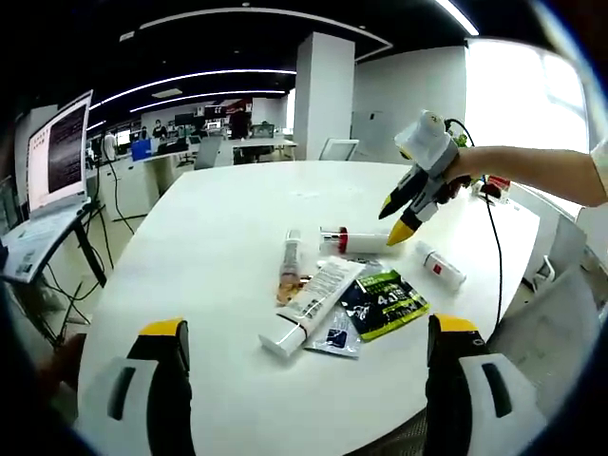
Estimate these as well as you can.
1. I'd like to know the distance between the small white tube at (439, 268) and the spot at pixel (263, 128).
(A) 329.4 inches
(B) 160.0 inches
B
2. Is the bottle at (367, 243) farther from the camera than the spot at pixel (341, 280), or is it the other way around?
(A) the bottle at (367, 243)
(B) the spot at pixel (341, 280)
A
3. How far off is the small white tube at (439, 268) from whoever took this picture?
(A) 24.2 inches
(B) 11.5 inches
B
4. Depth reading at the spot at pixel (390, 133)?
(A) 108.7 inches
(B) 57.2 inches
A
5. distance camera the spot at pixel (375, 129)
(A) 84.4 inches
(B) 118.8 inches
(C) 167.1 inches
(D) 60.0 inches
B
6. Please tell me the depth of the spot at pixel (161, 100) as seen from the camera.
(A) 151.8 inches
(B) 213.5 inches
A
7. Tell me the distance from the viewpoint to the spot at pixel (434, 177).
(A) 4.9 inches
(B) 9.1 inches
B
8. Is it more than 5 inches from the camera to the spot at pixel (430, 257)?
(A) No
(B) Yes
B
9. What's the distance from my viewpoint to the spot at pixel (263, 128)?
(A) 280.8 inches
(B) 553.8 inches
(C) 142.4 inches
C
